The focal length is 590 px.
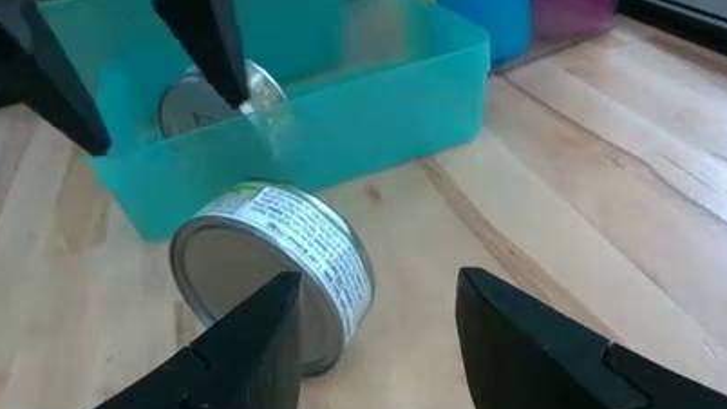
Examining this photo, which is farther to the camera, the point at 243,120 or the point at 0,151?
the point at 0,151

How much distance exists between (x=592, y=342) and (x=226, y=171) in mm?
292

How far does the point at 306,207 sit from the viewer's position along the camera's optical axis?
0.758 feet

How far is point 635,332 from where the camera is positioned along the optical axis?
25.1 centimetres

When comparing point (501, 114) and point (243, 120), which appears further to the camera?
point (501, 114)

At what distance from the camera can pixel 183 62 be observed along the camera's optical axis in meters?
0.477

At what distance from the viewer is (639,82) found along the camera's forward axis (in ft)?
1.382

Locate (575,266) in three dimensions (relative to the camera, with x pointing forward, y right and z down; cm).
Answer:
(28.7, 10.1, 3.0)

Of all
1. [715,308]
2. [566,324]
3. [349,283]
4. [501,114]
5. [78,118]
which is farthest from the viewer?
[501,114]

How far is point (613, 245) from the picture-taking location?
0.295 metres

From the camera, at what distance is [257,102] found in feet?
1.140

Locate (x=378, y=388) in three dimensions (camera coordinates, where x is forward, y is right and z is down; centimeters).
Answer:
(25.0, 0.6, 7.8)

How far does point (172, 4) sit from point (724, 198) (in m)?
0.285

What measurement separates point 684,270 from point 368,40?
0.342m

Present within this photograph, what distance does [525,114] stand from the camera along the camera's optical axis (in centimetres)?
41.2

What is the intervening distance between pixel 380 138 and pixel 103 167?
0.534 ft

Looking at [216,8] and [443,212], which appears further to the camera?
[443,212]

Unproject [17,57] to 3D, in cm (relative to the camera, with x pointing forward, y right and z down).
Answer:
(18.4, -11.2, -4.8)

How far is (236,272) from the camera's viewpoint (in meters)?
0.237

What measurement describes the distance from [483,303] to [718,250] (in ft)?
0.785

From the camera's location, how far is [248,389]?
0.214 feet

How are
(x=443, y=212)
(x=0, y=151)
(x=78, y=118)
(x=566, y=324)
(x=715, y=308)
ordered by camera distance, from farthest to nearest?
(x=0, y=151)
(x=443, y=212)
(x=715, y=308)
(x=78, y=118)
(x=566, y=324)

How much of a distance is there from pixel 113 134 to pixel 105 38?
0.111m
